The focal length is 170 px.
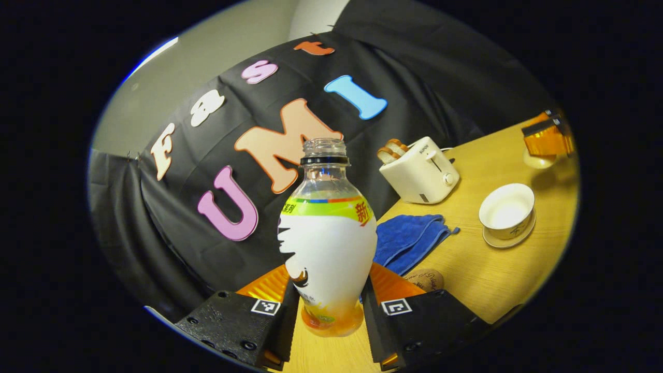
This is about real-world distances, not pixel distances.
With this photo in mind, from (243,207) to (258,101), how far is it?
1.906 feet

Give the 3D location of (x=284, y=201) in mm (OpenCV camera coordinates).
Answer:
(-206, 57, 653)

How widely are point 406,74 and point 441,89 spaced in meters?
0.260

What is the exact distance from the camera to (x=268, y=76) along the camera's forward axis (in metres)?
0.671

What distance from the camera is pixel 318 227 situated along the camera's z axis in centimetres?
7.3

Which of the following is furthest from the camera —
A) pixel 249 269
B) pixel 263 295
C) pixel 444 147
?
pixel 444 147

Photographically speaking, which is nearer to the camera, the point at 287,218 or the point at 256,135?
the point at 287,218

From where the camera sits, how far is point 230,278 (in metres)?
0.568

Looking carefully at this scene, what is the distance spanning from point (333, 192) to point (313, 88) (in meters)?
0.842

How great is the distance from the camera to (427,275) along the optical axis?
7.93 inches

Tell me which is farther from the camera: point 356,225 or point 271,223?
point 271,223

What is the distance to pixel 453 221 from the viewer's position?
28.7cm

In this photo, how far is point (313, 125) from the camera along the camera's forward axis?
66.8cm

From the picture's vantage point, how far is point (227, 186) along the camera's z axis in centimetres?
63.3

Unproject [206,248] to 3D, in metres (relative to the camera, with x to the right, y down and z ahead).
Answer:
(-0.623, 0.326, 0.586)

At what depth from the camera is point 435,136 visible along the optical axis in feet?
2.358

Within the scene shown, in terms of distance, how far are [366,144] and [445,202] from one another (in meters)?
0.451

